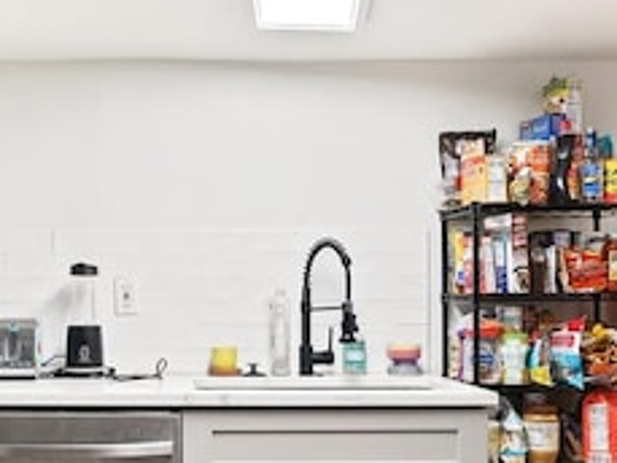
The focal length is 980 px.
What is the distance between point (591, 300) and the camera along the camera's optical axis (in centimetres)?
333

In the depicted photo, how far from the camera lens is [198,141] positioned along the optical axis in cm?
327

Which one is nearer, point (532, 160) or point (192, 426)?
point (192, 426)

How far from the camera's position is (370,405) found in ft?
8.47

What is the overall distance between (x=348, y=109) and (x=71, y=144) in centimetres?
93

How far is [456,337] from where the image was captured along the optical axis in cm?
321

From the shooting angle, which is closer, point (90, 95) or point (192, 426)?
point (192, 426)

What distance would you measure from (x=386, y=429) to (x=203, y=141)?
120 centimetres

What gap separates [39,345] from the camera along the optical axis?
3.07m

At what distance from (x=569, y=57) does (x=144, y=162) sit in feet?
4.73

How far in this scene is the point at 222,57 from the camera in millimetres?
3256

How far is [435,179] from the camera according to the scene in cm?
336

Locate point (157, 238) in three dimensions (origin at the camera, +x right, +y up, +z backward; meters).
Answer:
(-0.51, -0.02, -3.22)

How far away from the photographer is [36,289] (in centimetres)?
315

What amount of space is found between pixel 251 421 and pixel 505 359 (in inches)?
36.3

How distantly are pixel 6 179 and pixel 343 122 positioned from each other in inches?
44.8

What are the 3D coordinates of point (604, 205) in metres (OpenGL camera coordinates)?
(0.87, 0.07, -3.12)

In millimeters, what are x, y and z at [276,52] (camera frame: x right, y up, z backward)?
(-115, 571, -3212)

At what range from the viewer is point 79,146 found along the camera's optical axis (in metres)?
3.21

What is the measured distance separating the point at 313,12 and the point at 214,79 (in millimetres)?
516

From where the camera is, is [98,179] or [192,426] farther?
[98,179]
